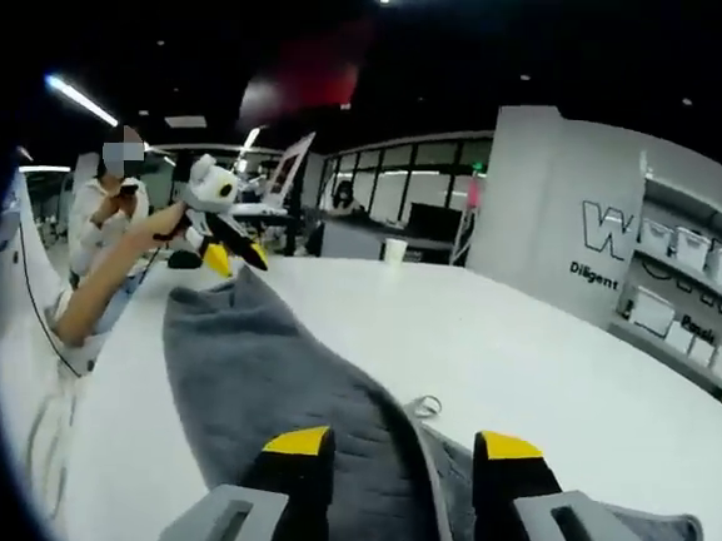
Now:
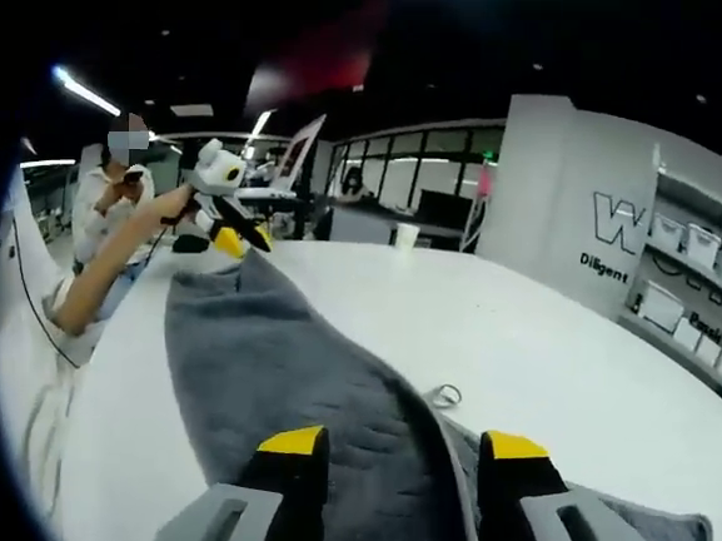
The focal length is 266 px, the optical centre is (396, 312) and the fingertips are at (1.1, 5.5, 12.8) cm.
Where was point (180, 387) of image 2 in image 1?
[180, 399]
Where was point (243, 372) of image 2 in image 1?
[235, 385]
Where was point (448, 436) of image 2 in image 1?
[425, 444]
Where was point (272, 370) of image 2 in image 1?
[261, 383]
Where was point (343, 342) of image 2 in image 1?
[329, 356]
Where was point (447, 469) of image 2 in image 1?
[423, 473]
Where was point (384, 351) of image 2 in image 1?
[369, 365]
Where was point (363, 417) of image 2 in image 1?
[348, 426]
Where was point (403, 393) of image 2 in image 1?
[385, 404]
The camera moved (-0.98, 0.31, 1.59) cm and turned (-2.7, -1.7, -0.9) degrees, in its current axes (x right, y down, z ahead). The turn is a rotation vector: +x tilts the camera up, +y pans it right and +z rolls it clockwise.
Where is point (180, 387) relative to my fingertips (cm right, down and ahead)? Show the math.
In image 1: (180, 399)
Lens distortion: too large to triangulate
Depth ~ 15.2 cm
Right of the camera ~ -17.0 cm
Down from the camera ~ 5.9 cm
Offset = (right, down, depth) - fingertips = (-17.0, 5.9, 15.2) - (1.1, 5.5, 12.8) = (-18.1, 0.4, 2.4) cm
Between the fingers? no
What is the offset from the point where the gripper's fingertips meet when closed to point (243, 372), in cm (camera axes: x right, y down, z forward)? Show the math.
In image 1: (235, 385)
Lens distortion: too large to triangulate
Depth ~ 18.9 cm
Right of the camera ~ -12.6 cm
Down from the camera ~ 4.9 cm
Offset = (right, down, depth) - fingertips = (-12.6, 4.9, 18.9) - (1.1, 5.5, 12.8) = (-13.7, -0.6, 6.1) cm
Between the fingers? no
